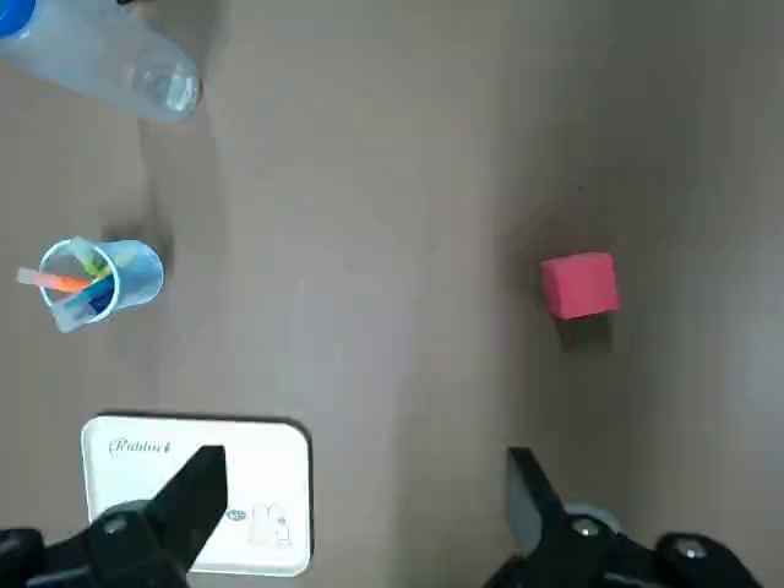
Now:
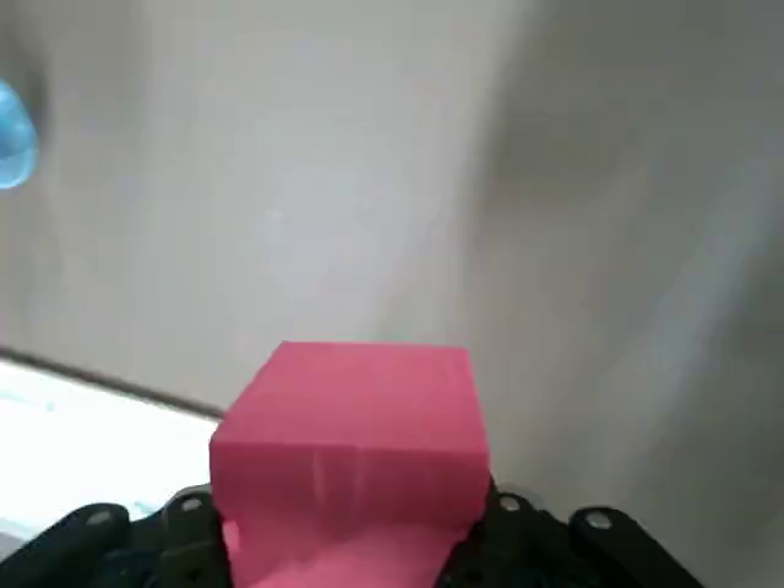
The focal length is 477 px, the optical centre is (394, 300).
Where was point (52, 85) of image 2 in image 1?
[170, 245]
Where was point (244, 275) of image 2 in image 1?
[283, 324]
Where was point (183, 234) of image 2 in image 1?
[245, 309]
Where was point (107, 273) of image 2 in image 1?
[201, 344]
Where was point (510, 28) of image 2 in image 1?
[393, 174]
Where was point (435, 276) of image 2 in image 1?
[387, 299]
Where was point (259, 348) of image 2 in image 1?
[297, 368]
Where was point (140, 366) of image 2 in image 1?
[224, 401]
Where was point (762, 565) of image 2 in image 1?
[625, 431]
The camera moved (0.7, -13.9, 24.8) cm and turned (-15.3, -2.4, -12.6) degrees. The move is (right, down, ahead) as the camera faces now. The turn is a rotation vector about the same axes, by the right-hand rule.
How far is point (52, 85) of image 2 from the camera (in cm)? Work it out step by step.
Same point in image 1: (170, 245)
Lens distortion: small
Corrected for the turn = (170, 245) rotated by (15.3, 2.4, 12.6) degrees = (209, 62)
Shift in x = 209 - 52 = 157 px
Pixels from centre = 209 - 394 = -185 px
Depth = (focal length × move right - pixels from centre × move ahead) / shift = (477 × 0.7 - (-185) × 24.8) / 157 = (333.9 - (-4588)) / 157 = 4921.9 / 157 = 31.3 cm
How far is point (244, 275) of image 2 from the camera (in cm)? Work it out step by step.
Same point in image 1: (283, 324)
Lens distortion: small
Corrected for the turn = (283, 324) rotated by (15.3, 2.4, 12.6) degrees = (313, 173)
Shift in y = 173 - 275 = -102 px
Pixels from centre = 173 - 300 = -127 px
Depth = (focal length × move down - pixels from centre × move ahead) / shift = (477 × (-13.9) - (-127) × 24.8) / (-102) = (-6630.3 - (-3149.6)) / (-102) = -3480.7 / (-102) = 34.1 cm
